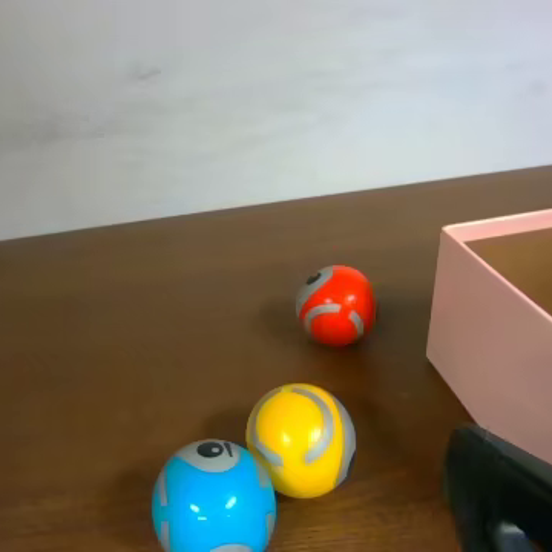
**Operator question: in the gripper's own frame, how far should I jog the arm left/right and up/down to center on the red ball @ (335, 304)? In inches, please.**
Move the gripper 3.4 inches right and 3.9 inches down.

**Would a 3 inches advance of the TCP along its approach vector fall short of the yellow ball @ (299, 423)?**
Yes

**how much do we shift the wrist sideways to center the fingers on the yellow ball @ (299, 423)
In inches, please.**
My estimate is 1.7 inches right.

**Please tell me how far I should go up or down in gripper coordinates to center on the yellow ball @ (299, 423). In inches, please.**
Go 4.1 inches down.

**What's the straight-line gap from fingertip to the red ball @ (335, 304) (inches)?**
Roughly 10.6 inches.

